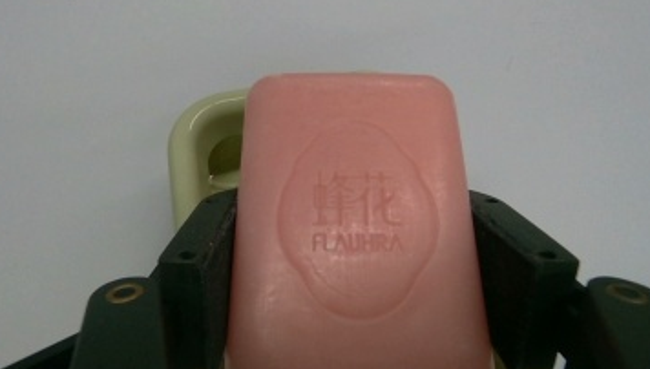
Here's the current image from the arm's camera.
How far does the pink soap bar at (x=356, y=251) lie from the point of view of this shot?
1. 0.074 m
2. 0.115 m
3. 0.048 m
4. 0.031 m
1. 0.074 m
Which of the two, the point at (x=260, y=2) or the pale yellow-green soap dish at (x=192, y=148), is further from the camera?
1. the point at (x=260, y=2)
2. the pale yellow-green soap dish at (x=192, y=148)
1. the point at (x=260, y=2)
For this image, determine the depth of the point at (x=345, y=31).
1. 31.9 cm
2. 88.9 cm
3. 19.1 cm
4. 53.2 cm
3. 19.1 cm
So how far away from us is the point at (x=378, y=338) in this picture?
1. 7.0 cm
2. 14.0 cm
1. 7.0 cm
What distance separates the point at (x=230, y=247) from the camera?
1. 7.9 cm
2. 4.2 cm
1. 7.9 cm
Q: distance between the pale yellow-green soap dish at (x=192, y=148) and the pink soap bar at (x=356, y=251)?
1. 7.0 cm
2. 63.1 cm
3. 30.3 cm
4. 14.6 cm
1. 7.0 cm
